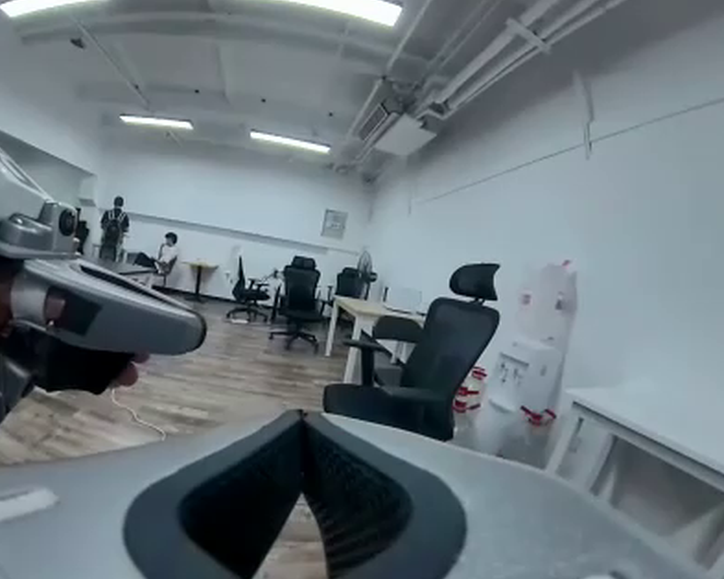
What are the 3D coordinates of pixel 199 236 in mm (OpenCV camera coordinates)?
(-2992, -987, 4518)

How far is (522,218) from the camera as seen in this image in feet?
6.613

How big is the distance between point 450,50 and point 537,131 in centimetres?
105.1

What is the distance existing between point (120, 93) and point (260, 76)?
2508mm

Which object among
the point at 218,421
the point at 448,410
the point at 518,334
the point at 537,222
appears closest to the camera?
the point at 448,410

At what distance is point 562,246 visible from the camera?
166.8 cm

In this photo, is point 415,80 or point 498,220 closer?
point 498,220

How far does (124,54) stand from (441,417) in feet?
16.049

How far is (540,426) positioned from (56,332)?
5.955 ft

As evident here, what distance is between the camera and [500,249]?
2214 millimetres

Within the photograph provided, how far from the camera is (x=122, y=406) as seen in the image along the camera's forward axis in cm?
121.4

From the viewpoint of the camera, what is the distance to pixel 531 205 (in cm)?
193.3

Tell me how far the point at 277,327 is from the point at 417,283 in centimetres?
216.2

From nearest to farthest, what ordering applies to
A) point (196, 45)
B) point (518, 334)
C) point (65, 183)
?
point (518, 334)
point (196, 45)
point (65, 183)

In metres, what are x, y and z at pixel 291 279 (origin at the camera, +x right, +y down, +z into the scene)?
(-0.909, -0.132, 3.528)

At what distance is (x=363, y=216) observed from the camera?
5.379 m

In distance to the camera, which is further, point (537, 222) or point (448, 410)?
point (537, 222)

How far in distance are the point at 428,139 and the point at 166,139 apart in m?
4.693

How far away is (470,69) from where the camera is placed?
1.749 m

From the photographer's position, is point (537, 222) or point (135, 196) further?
point (135, 196)

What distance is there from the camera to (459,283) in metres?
1.477

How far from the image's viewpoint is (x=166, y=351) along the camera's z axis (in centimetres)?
12.4

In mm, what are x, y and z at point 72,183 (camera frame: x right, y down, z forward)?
(-5420, -2057, 3304)
